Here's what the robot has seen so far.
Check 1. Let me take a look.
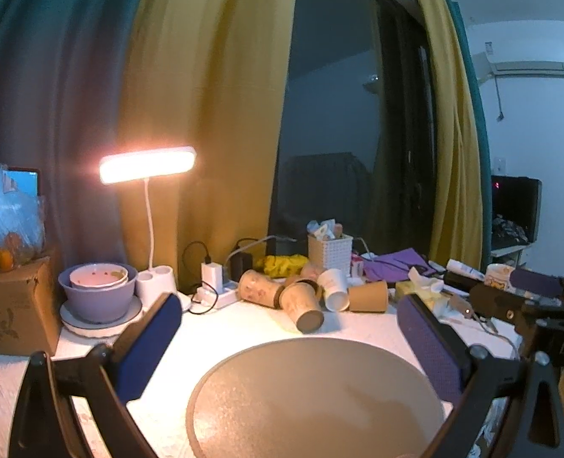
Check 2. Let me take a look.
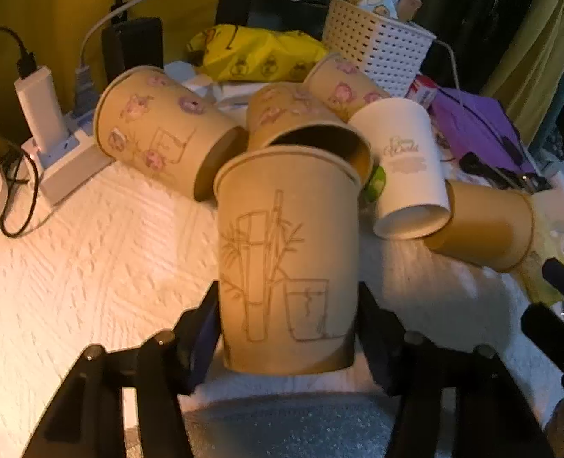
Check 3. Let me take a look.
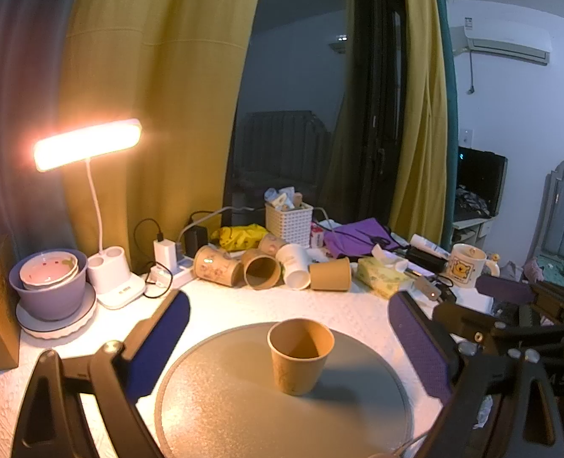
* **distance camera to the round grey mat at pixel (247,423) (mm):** 228
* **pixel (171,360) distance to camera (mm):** 307
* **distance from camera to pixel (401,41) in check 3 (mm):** 950
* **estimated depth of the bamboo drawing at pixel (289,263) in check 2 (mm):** 87
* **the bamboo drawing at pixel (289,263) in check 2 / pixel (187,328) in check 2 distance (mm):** 43
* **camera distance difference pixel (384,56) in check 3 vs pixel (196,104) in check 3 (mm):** 567
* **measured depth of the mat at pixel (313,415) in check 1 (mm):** 243
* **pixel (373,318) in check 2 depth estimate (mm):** 89
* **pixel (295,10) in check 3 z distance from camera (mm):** 831
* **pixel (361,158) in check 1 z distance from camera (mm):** 1187
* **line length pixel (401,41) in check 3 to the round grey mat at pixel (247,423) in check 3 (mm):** 1506
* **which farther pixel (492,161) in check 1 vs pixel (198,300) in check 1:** pixel (492,161) in check 1
